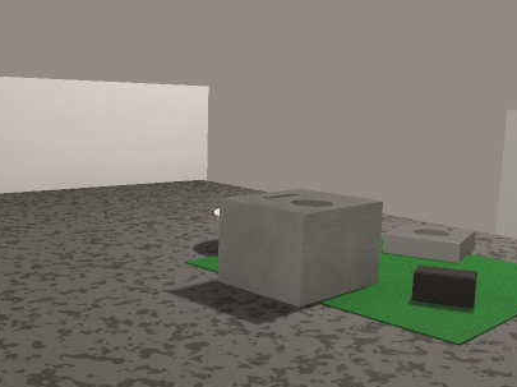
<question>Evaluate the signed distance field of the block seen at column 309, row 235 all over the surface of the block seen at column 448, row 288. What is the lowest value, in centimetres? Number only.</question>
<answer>4.1</answer>
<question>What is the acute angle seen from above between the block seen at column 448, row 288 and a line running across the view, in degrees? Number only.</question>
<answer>21</answer>
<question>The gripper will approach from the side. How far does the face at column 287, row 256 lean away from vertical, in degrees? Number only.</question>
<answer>0</answer>
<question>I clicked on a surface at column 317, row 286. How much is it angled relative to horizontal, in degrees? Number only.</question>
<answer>90</answer>
